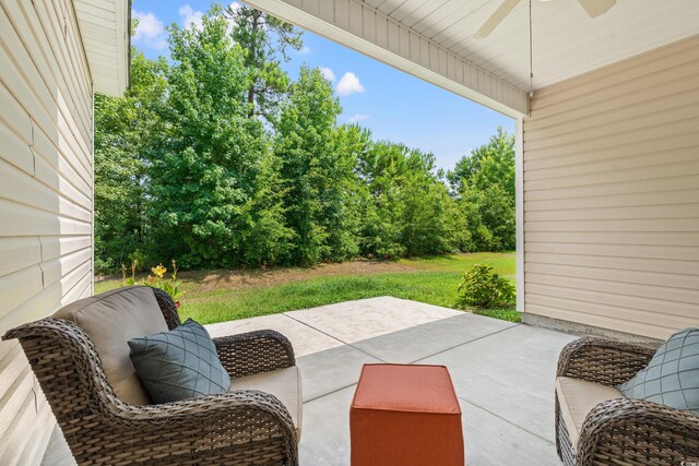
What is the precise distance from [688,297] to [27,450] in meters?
4.60

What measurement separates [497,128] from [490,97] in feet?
40.5

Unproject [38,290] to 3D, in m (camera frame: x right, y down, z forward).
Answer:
(-1.43, 0.27, 1.56)

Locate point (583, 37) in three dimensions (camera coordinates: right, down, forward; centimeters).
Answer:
(202, -168, 291)

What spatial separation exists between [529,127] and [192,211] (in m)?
5.98

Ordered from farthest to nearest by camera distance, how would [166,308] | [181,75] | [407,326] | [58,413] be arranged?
[181,75] → [407,326] → [166,308] → [58,413]

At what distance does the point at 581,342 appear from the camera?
1643 millimetres

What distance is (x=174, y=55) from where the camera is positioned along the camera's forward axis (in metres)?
6.96

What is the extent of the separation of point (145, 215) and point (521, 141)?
21.2 ft

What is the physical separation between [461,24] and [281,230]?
551cm

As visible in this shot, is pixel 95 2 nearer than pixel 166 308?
No

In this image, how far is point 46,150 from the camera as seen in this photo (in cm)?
176

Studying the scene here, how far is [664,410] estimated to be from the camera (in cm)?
102

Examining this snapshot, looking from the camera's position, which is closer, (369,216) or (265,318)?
(265,318)

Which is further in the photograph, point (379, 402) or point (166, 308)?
point (166, 308)

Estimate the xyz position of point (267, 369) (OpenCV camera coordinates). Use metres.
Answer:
(-0.42, 0.70, 1.73)

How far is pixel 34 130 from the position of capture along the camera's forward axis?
5.05ft

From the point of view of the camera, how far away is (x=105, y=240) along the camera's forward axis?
6059 millimetres

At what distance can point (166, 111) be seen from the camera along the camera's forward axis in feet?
22.2

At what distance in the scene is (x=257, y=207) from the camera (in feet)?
24.1

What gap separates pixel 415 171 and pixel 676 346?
10.7 metres

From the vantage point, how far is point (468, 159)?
14.3 metres

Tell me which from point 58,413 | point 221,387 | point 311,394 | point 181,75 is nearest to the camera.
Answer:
point 58,413
